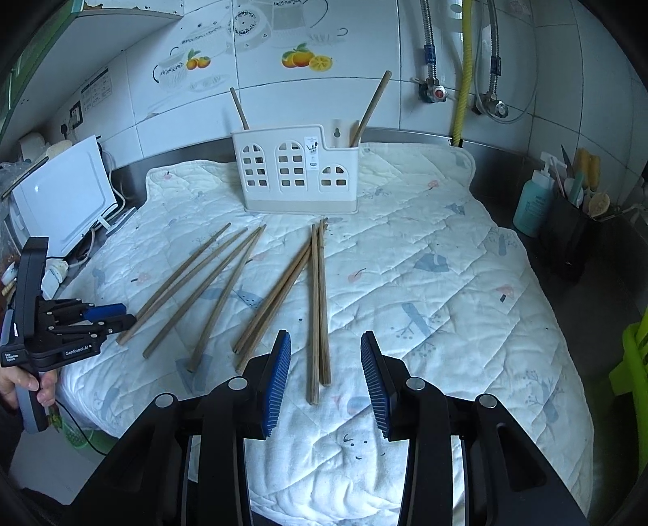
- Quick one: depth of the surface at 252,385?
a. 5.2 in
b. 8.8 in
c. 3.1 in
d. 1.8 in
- c.
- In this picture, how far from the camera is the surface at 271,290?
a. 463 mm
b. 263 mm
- b.
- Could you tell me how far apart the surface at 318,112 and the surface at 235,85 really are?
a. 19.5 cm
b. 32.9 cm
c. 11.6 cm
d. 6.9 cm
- a.
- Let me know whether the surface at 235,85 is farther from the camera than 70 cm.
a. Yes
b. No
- b.
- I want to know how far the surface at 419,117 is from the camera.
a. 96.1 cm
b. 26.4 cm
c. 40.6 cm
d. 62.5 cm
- c.
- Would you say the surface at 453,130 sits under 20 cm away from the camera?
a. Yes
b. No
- b.
